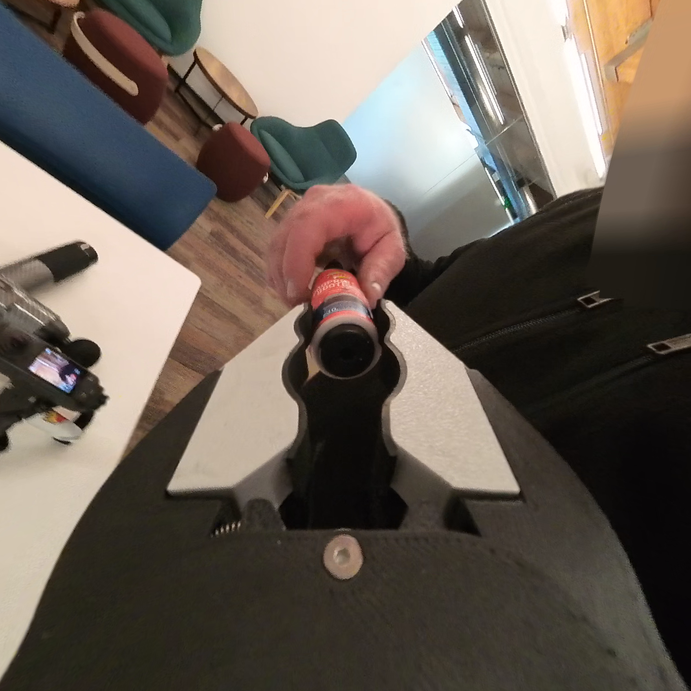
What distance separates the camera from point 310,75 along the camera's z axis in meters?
2.852

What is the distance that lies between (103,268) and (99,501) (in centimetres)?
73.0

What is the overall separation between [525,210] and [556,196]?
0.348m

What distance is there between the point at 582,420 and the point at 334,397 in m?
0.194

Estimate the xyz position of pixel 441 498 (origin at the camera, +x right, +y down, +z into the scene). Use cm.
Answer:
(1.9, 3.0, 6.3)

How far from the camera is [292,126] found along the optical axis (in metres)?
2.998

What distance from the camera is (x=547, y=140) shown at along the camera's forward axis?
330.3 cm

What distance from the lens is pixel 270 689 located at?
1.52 inches

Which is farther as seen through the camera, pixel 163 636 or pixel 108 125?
pixel 108 125

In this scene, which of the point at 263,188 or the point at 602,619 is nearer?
the point at 602,619

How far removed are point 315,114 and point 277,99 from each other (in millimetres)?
376

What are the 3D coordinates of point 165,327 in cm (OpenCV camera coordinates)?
(-37.8, -3.8, 66.5)

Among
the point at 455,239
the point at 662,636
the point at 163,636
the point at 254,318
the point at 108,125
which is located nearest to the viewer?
the point at 163,636

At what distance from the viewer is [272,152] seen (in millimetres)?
2702

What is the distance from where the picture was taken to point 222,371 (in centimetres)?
9.3

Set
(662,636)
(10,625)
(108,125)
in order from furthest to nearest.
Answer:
(108,125) → (10,625) → (662,636)

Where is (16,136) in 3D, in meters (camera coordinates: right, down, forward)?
(-0.687, -0.438, 0.649)

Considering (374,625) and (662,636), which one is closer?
(374,625)

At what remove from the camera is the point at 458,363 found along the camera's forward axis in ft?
0.314

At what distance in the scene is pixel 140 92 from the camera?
173.2cm

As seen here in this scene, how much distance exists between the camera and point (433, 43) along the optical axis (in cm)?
282.8

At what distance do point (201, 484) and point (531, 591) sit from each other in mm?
59

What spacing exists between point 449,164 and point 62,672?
4237 millimetres
